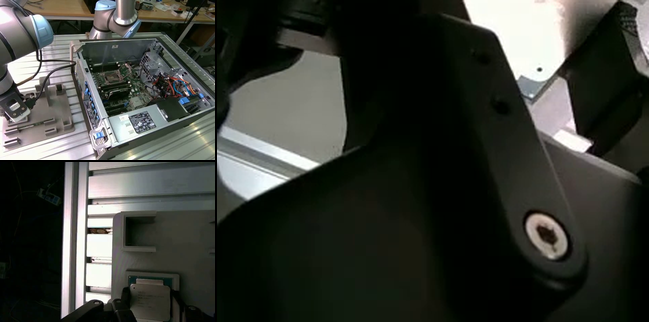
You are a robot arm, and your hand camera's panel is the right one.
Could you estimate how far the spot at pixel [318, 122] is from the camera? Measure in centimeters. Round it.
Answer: 19
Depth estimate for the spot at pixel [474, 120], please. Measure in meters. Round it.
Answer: 0.08
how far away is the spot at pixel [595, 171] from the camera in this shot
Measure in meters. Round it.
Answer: 0.10
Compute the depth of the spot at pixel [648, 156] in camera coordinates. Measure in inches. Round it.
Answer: 4
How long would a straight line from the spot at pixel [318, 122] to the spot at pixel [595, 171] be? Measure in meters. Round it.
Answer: 0.12
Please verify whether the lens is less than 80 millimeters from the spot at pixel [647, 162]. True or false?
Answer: False.
